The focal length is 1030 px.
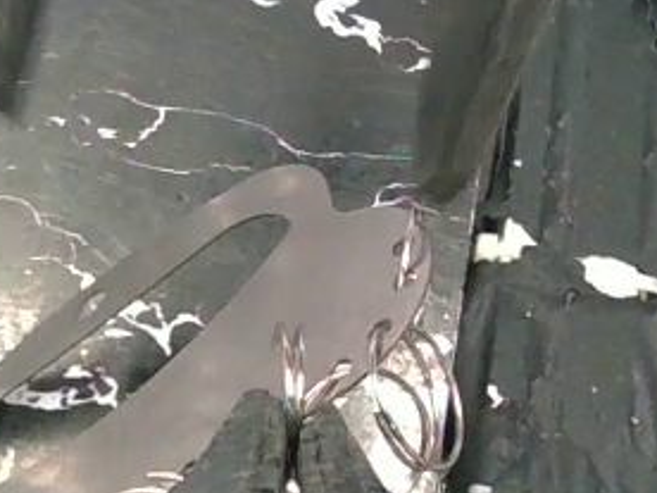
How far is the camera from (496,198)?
29.7 cm

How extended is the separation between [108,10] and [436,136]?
0.657ft

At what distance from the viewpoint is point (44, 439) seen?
0.789 feet

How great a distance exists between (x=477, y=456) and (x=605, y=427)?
0.037 m

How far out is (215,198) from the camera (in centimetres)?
27.6

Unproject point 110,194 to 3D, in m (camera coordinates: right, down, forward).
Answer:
(-0.058, -0.014, 0.273)

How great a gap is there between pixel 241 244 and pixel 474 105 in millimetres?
160

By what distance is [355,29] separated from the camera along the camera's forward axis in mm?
312

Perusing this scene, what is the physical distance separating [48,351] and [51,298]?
0.014 meters

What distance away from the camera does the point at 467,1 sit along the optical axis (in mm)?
119

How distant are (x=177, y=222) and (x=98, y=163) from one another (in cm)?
2.8

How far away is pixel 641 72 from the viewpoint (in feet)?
1.074

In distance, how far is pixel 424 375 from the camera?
0.855 feet

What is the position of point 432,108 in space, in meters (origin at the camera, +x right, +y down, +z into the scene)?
(0.012, -0.016, 0.124)

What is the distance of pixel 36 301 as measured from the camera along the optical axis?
0.839 ft

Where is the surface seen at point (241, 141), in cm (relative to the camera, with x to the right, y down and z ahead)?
(-2.4, -2.9, 28.8)

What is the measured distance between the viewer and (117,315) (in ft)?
0.844
